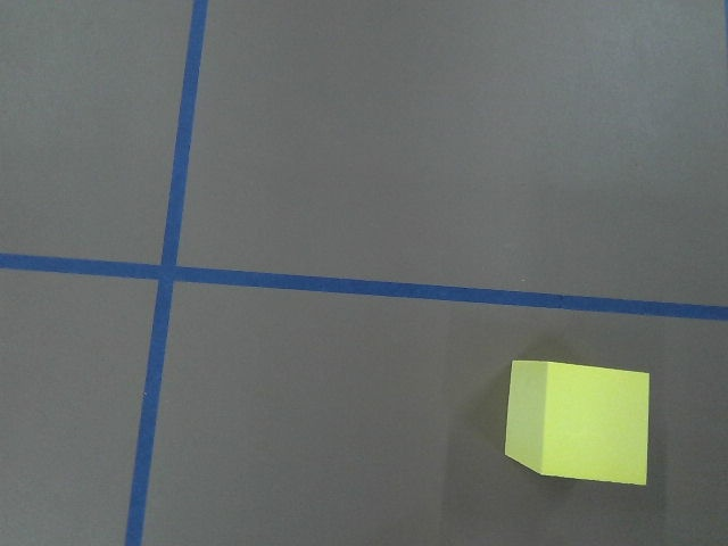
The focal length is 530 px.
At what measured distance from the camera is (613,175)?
37.9 centimetres

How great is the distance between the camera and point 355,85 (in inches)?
14.77

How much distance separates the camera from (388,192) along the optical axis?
1.204 ft

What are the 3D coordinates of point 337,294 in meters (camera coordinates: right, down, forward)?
(-0.018, 0.013, 0.356)

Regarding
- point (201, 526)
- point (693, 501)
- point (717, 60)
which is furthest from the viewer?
point (717, 60)

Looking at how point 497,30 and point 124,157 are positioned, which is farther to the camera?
point 497,30

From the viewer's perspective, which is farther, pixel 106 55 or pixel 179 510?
pixel 106 55

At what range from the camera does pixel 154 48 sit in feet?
1.212

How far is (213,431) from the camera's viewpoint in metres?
0.341

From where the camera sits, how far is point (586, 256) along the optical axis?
0.370 m

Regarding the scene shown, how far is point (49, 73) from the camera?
14.27 inches

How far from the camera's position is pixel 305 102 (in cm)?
37.1

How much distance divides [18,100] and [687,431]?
51.1 cm

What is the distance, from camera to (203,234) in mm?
356

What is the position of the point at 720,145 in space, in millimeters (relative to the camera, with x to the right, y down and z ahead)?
(263, -96, 387)

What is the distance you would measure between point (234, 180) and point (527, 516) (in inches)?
11.72

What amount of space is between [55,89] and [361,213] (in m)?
0.227

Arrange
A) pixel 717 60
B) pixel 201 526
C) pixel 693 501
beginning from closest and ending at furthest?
1. pixel 201 526
2. pixel 693 501
3. pixel 717 60

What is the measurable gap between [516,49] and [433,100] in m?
0.075

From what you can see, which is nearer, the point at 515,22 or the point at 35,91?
the point at 35,91

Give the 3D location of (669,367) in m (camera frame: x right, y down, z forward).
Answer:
(0.211, 0.064, 0.365)

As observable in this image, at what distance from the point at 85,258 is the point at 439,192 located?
24.2 centimetres

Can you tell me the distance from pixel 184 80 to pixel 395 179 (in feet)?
0.532
